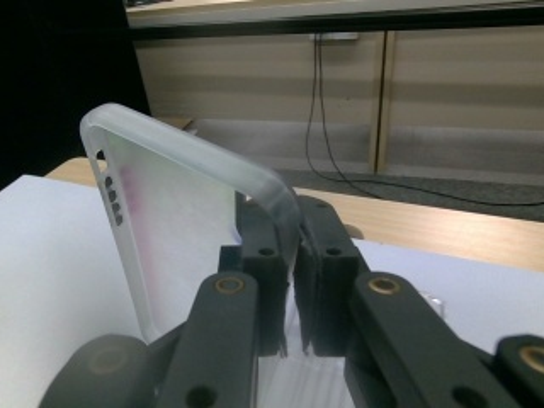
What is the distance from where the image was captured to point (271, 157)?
192.2 centimetres

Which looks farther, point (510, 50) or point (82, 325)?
point (510, 50)

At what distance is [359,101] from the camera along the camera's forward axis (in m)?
1.467

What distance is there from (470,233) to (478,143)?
1504 millimetres

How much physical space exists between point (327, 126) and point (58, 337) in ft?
4.880

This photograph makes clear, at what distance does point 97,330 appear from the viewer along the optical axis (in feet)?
1.151

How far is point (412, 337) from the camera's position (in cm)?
5.7

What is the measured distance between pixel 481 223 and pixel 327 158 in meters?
1.358

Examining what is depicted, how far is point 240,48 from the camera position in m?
1.460

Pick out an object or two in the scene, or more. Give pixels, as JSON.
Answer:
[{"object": "case", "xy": [162, 230]}]

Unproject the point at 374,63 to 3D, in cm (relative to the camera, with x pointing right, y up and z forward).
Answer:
(37.3, 51.3, 136.8)

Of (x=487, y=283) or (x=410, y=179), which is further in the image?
(x=410, y=179)

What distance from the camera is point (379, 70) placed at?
1378 mm

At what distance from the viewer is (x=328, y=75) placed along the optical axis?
1433mm

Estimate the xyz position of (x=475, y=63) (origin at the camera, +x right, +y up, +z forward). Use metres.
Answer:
(0.684, 0.474, 1.280)

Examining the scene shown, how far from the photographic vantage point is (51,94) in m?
1.162

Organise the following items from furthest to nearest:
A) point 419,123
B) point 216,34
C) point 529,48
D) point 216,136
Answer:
point 216,136 → point 419,123 → point 529,48 → point 216,34

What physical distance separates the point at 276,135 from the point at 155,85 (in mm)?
676
